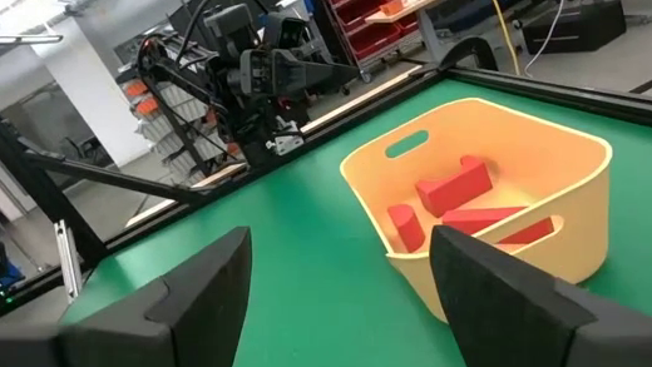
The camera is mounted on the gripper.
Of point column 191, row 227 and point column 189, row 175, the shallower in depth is point column 191, row 227.
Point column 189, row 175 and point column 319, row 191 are 225 cm apart.
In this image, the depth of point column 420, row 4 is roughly 225 cm.
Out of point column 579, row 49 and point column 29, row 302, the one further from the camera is point column 579, row 49.
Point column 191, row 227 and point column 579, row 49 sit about 280 cm from each other.
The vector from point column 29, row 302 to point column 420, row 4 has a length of 223 cm.
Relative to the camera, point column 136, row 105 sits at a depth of 240 cm.
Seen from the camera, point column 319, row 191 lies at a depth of 57 cm.
